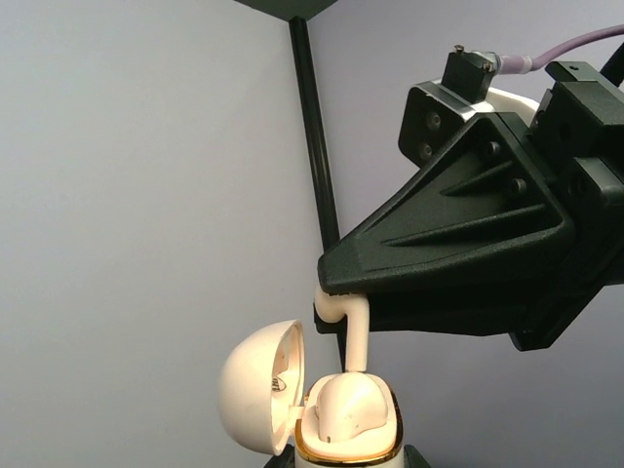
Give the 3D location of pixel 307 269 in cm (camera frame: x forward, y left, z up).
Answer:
(85.7, 0.7, -7.1)

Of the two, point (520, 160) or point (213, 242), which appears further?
point (213, 242)

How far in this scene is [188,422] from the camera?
65.1cm

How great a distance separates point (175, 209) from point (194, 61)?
0.257 meters

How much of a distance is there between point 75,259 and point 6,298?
84mm

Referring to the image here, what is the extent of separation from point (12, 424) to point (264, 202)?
0.475 meters

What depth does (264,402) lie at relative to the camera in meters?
0.081

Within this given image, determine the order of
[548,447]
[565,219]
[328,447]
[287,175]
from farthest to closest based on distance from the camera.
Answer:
[287,175], [548,447], [565,219], [328,447]

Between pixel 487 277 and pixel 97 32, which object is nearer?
pixel 487 277

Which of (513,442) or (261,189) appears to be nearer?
(513,442)

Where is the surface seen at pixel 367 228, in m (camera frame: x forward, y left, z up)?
(0.135, -0.018, 0.002)

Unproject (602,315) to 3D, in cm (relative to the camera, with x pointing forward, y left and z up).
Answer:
(54.7, -39.9, -11.2)

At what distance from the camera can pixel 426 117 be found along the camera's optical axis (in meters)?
0.208

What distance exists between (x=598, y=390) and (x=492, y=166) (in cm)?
57.9

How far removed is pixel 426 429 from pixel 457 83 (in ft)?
2.408

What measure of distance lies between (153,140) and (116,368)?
1.084 ft

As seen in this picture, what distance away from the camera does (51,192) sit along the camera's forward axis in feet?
1.850

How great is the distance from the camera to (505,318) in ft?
0.485

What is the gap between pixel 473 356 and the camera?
692 mm

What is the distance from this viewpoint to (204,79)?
74.1 centimetres

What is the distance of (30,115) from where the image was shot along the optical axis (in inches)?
21.96

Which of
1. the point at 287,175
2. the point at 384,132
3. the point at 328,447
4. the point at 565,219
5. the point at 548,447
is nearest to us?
the point at 328,447

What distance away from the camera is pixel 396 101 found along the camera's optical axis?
76.5cm
